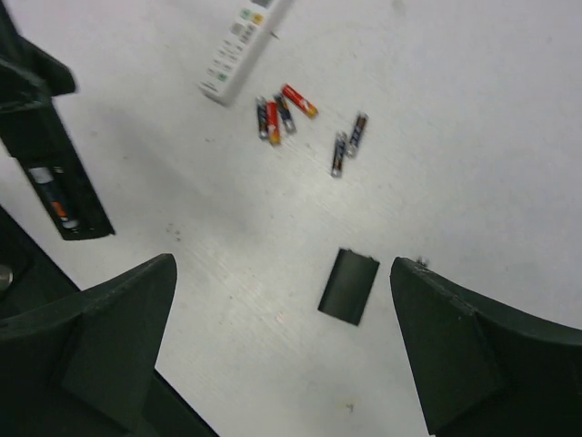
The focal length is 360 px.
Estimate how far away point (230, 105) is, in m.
0.38
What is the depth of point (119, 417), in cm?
9.9
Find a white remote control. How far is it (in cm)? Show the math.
Pixel: (239, 49)
Edges: (226, 35), (259, 54)
Span in pixels = √((259 - 226)² + (54 - 35)²) = 38 px
Physical span ≈ 3.7 cm
Distance = focal length × physical span / span in pixels = 360 × 3.7 / 38 = 35.1 cm
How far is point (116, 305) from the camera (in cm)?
9.6
